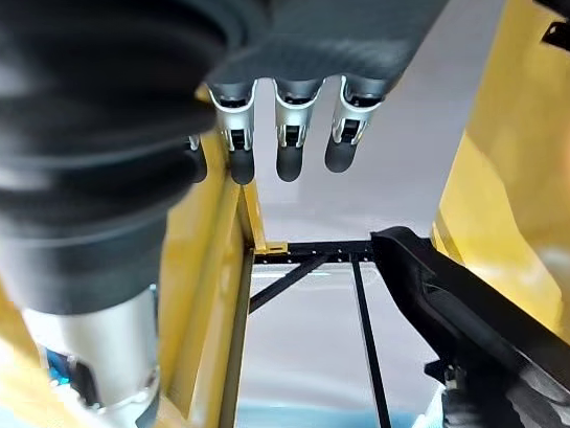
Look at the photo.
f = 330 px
What's the z-distance of the spot at pixel 173,145 from the camera? Answer: 6.6cm
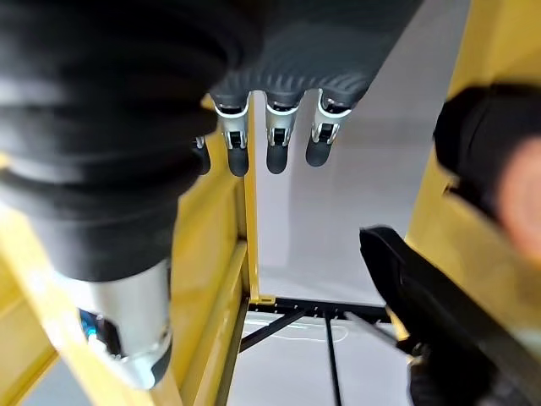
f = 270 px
What's the z-distance of the spot at pixel 128,364 from the camera? Answer: 8.5cm
